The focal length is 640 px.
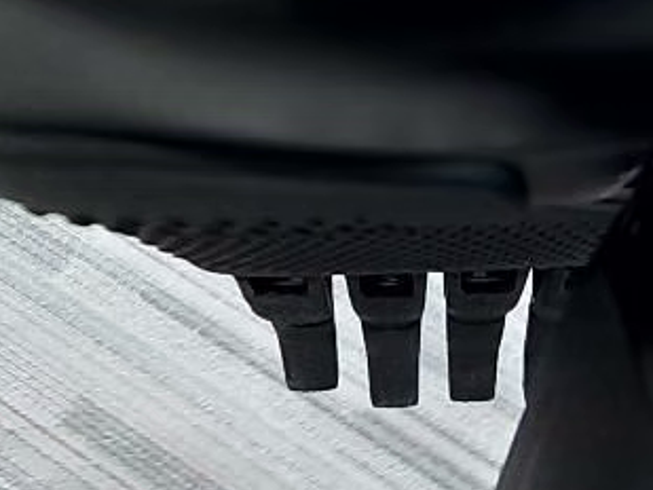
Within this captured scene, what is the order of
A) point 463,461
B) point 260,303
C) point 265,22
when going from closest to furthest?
point 265,22 < point 260,303 < point 463,461

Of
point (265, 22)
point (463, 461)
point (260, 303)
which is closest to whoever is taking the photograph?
point (265, 22)

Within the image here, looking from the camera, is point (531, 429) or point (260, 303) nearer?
point (531, 429)

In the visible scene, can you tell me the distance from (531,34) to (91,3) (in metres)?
0.034

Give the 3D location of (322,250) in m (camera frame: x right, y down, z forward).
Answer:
(0.000, 0.001, 0.087)

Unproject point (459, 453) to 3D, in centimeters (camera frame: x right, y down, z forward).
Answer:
(14.0, 22.1, 64.9)

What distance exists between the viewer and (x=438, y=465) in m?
0.648

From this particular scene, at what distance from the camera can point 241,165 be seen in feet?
0.220

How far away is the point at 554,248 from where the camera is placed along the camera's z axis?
7.8cm

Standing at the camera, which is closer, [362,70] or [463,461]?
[362,70]

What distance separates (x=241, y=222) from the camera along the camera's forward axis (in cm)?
7.8

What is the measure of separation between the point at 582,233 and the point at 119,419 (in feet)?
2.379

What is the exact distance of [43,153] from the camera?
0.221 feet

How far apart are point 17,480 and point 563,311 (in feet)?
2.566

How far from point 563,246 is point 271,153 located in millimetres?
37

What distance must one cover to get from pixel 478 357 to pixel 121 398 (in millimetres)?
641

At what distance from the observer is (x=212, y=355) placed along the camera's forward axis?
731 millimetres

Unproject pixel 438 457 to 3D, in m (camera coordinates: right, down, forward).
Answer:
(0.117, 0.225, 0.651)

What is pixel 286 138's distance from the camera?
0.204ft

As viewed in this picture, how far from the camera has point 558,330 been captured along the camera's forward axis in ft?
0.228

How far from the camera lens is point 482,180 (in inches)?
2.48

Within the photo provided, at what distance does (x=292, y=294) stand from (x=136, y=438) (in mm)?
640

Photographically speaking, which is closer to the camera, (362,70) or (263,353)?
(362,70)
